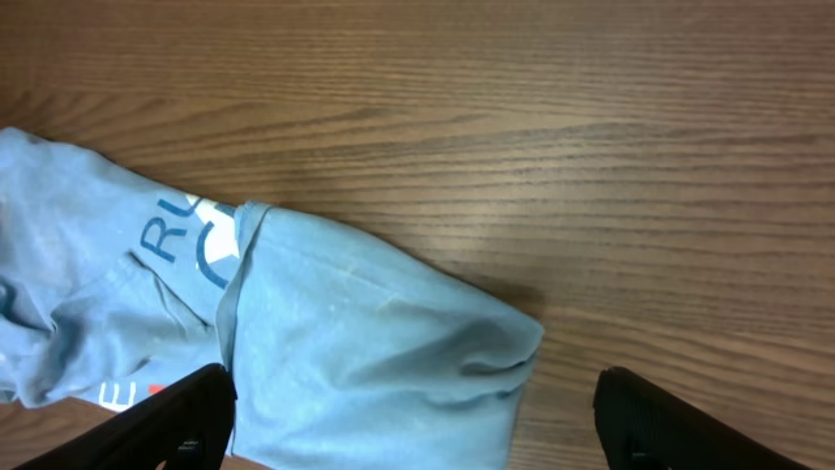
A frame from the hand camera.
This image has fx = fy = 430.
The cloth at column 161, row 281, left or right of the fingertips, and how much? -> 196 mm left
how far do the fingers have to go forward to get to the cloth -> approximately 206 mm
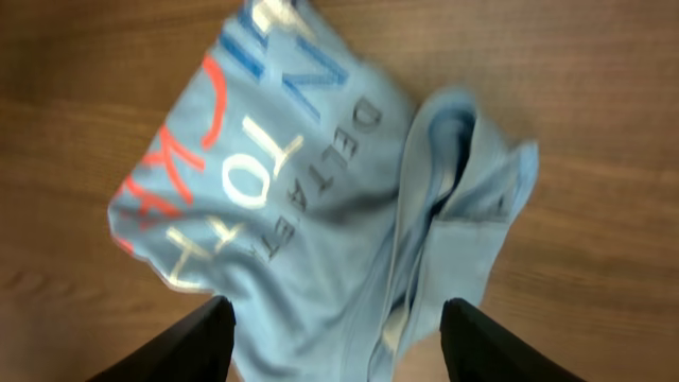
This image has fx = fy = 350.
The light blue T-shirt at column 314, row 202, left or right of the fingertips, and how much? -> 13 mm left
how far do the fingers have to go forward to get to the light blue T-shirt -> approximately 102 mm
